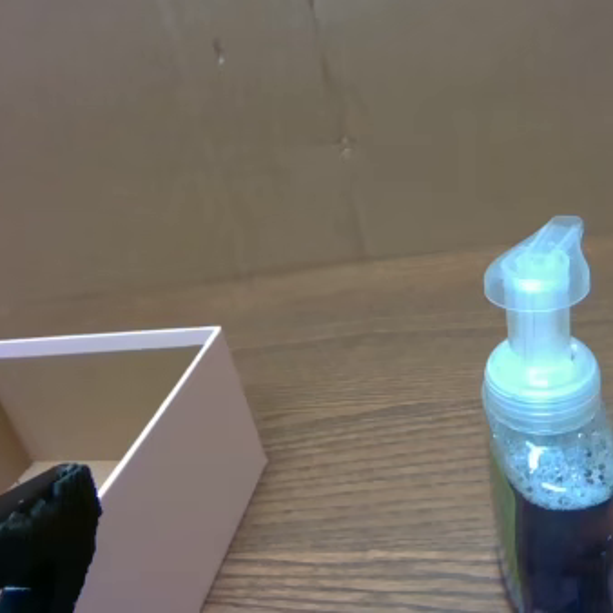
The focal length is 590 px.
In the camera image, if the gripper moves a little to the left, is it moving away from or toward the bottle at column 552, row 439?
away from
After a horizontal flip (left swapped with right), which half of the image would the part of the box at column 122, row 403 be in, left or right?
right
